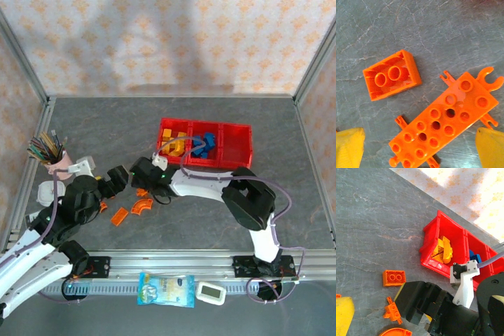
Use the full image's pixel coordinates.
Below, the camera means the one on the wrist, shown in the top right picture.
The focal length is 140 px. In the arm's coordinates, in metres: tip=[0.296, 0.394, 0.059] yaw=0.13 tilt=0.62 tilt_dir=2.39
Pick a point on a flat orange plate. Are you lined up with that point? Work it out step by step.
Flat orange plate: at (445, 127)
Going straight down, the gripper lands at: (431, 125)
Error right in the picture ~ 0.012 m
Error up in the picture ~ 0.000 m
Picture right, in the arm's axes = (cos(yaw), sin(yaw)) = (cos(0.13), sin(0.13)) = (0.992, 0.130)
Picture up, in the arm's axes = (-sin(yaw), cos(yaw)) = (-0.130, 0.992)
Move = error right * picture right + error up * picture up = 0.012 * (0.992, 0.130) + 0.000 * (-0.130, 0.992) = (0.012, 0.002) m
New position = tip + move = (0.296, 0.394) + (0.012, 0.002) = (0.308, 0.396) m
Length of the move = sqrt(0.012**2 + 0.002**2) = 0.012 m
Lined up (within 0.02 m)? 0.012 < 0.02, so yes
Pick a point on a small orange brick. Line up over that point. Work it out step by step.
Small orange brick: at (392, 78)
Going straight down, the gripper lands at: (431, 125)
Error right in the picture ~ -0.034 m
Error up in the picture ~ 0.039 m
Picture right, in the arm's axes = (cos(yaw), sin(yaw)) = (cos(0.13), sin(0.13)) = (0.992, 0.130)
Picture up, in the arm's axes = (-sin(yaw), cos(yaw)) = (-0.130, 0.992)
Move = error right * picture right + error up * picture up = -0.034 * (0.992, 0.130) + 0.039 * (-0.130, 0.992) = (-0.039, 0.034) m
New position = tip + move = (0.296, 0.394) + (-0.039, 0.034) = (0.257, 0.428) m
Length of the move = sqrt((-0.039)**2 + 0.034**2) = 0.052 m
Lined up already (within 0.02 m)? 0.052 >= 0.02, so no
